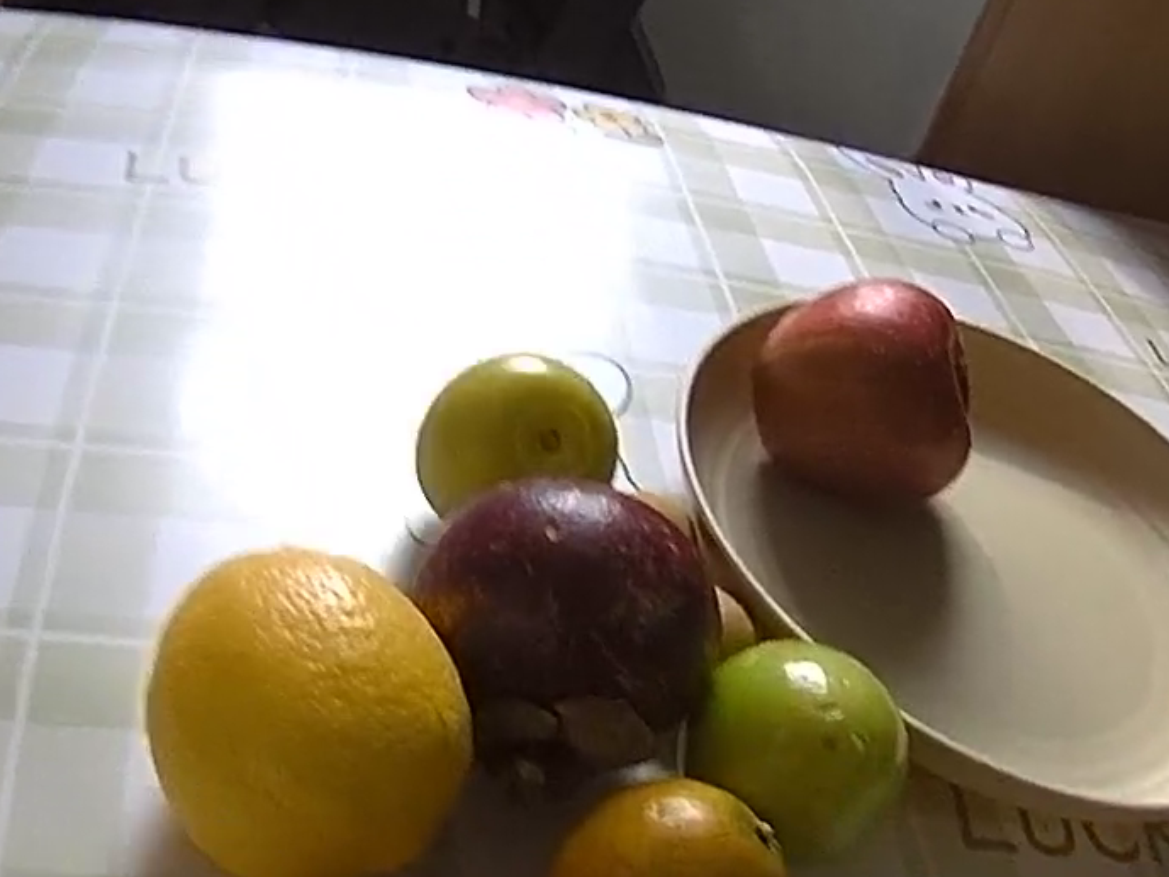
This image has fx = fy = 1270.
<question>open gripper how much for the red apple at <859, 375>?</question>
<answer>0.059 meters.</answer>
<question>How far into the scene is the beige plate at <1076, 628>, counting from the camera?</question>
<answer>0.343 meters.</answer>
